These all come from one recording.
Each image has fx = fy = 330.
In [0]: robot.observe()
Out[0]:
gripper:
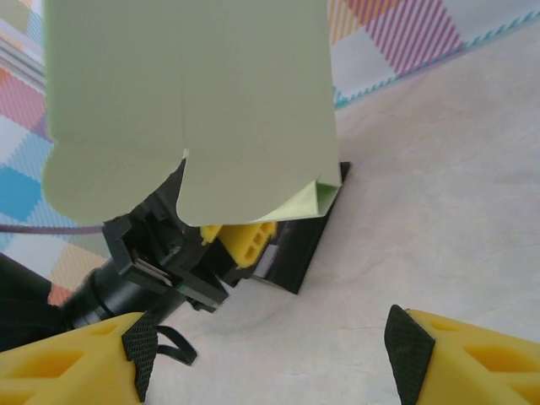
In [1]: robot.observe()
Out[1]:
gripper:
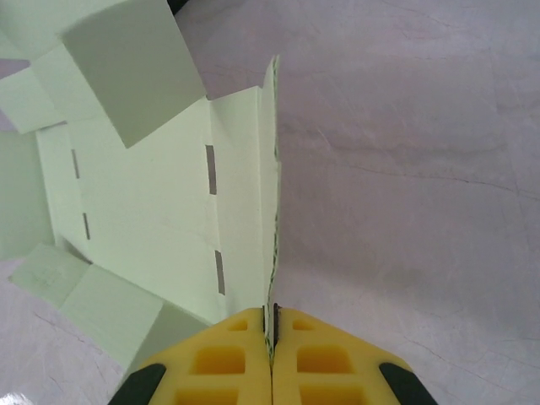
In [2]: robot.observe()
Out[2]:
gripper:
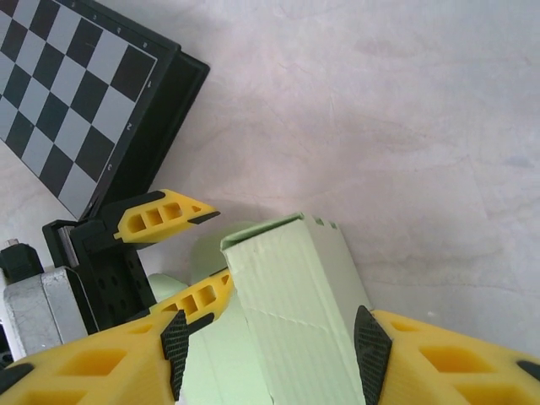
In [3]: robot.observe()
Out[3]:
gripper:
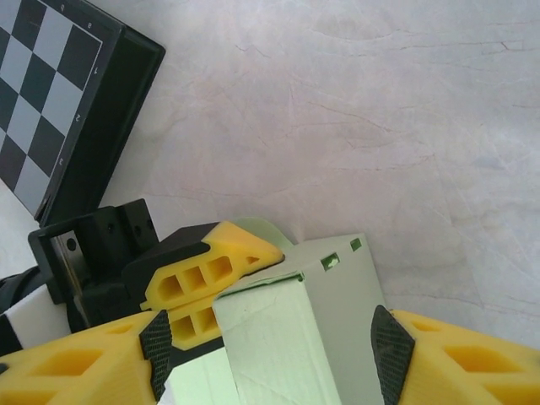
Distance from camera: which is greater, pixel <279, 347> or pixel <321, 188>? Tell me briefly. That would be pixel <321, 188>.
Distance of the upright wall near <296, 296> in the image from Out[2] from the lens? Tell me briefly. Its depth is about 0.134 meters.
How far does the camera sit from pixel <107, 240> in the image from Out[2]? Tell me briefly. The depth is 0.198 meters.
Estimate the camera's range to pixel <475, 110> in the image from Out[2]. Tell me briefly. It's about 0.206 meters away.
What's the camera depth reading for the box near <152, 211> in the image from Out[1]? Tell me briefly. Approximately 0.167 meters.
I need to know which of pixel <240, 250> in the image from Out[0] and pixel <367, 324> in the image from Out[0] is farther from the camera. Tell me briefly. That's pixel <367, 324> in the image from Out[0].
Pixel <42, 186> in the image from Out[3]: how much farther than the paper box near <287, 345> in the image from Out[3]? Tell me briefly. My estimate is 0.165 meters.
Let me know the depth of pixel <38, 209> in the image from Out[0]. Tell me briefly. 0.681 meters or so.
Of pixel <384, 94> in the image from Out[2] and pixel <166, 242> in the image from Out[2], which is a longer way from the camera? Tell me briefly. It would be pixel <166, 242> in the image from Out[2].
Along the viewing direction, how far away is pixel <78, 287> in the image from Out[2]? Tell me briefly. It's roughly 0.150 meters from the lens.
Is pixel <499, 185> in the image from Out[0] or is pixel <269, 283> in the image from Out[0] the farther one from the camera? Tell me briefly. The more distant is pixel <269, 283> in the image from Out[0].
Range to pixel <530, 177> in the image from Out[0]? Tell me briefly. Close to 0.258 meters.
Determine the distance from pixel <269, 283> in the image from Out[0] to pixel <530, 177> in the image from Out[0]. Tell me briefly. That's roughly 0.260 meters.
